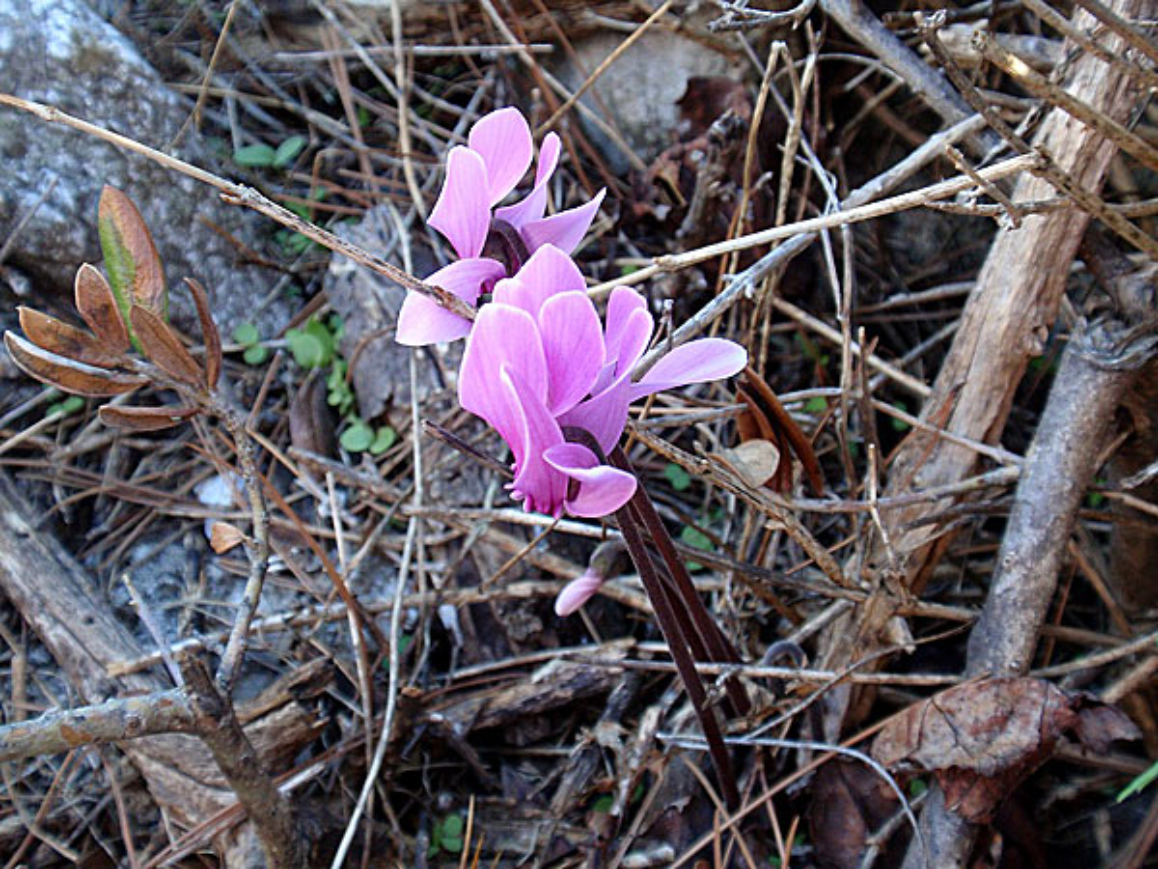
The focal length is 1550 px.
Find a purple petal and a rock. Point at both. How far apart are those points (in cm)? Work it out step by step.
Purple petal: pixel (533, 448), depth ≈ 21.6 cm
Rock: pixel (641, 87), depth ≈ 41.2 cm
Offset in the image plane ≈ 9.7 cm
Depth offset = 41.2 - 21.6 = 19.6 cm
Straight-line distance = sqrt(offset in the image plane^2 + depth offset^2) = sqrt(9.7^2 + 19.6^2) = 21.9 cm
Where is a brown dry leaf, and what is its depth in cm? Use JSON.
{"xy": [992, 736], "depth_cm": 28.4}
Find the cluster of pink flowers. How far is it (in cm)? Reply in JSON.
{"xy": [541, 325], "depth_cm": 21.6}
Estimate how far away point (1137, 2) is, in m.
0.288
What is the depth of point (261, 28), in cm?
44.1
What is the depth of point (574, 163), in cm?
40.3
